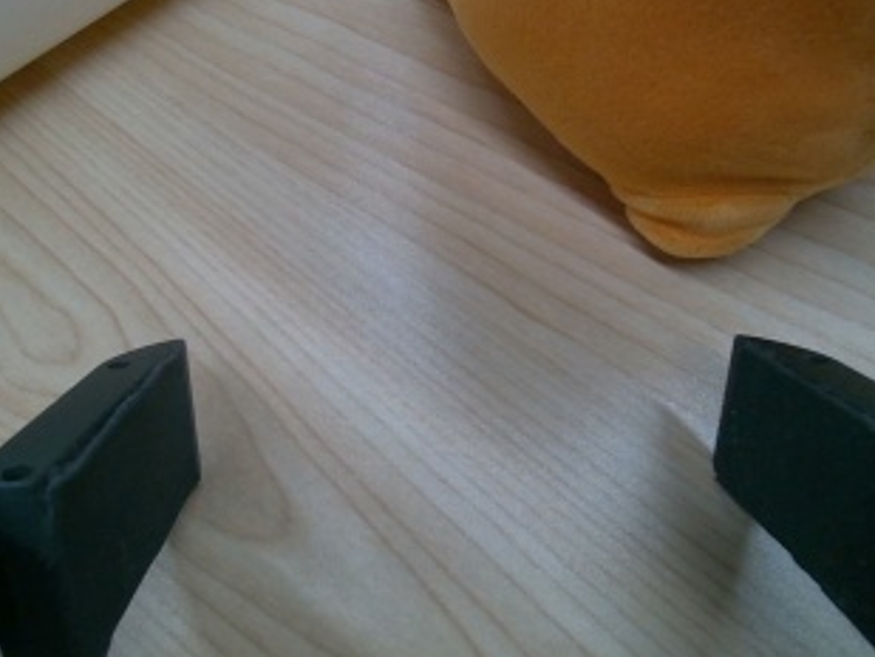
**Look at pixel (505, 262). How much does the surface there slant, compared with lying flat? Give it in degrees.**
0

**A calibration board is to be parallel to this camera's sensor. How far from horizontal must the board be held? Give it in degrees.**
28

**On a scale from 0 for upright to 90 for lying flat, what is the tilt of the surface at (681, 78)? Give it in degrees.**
4

